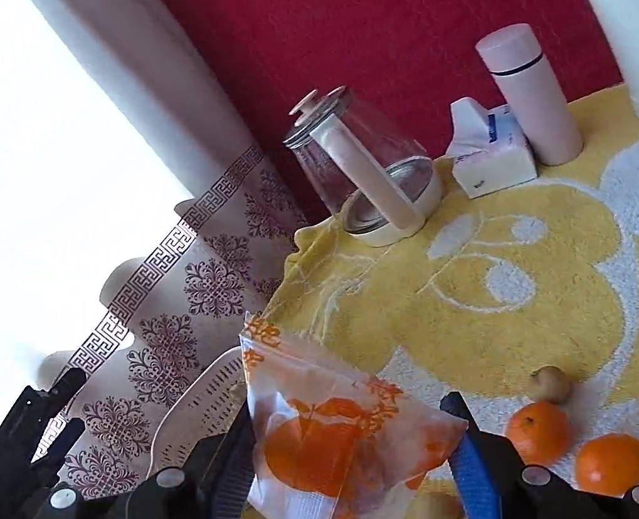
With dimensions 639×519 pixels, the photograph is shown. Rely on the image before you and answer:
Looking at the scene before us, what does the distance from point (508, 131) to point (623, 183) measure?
15.2 centimetres

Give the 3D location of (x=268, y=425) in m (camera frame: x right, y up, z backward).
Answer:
(-0.015, -0.045, -0.097)

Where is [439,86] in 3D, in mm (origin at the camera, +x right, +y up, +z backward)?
(246, 375, -736)

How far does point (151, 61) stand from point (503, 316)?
984mm

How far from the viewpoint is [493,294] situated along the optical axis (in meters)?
0.306

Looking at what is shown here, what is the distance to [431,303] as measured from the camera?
13.78 inches

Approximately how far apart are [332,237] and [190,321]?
0.376 m

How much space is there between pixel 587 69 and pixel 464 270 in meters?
0.583

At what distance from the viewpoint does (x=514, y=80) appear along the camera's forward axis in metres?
0.323

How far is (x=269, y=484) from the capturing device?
0.094 m

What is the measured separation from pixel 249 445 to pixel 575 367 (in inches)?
8.68

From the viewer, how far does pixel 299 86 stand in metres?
0.895

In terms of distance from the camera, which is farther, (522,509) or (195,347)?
(195,347)

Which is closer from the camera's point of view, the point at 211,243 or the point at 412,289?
the point at 412,289

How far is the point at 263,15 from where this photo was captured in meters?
0.823

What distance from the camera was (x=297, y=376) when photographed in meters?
0.099

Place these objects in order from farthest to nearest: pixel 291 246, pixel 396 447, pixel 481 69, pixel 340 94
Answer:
pixel 291 246
pixel 481 69
pixel 340 94
pixel 396 447

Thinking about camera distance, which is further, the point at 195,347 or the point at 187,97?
the point at 187,97

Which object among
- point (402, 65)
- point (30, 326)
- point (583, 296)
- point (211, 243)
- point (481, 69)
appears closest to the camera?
point (583, 296)

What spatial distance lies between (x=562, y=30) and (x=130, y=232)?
94.2 cm

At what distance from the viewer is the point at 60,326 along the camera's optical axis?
547 millimetres

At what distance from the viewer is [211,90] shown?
3.177 ft

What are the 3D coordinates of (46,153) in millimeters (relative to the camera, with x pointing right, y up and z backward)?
(-555, 230, -618)
